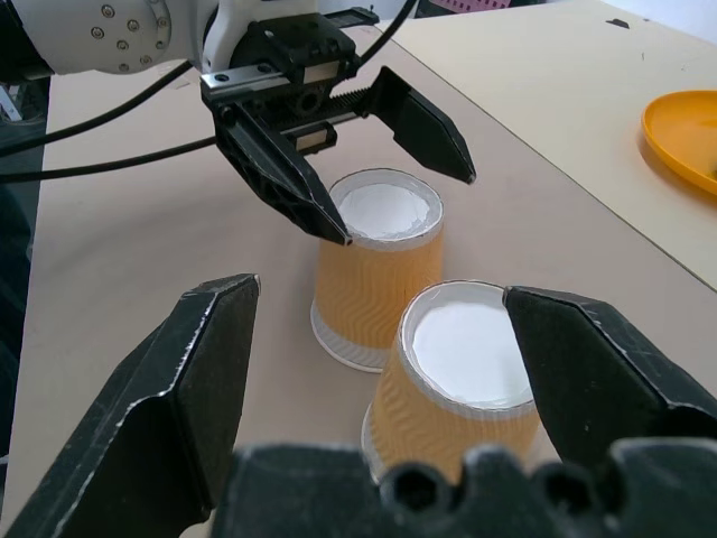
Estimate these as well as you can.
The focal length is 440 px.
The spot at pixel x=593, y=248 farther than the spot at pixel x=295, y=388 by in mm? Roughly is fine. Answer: 80mm
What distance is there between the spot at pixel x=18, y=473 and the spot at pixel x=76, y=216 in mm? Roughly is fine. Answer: 181mm
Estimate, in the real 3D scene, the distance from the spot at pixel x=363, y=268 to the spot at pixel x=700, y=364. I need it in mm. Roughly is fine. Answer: 198mm
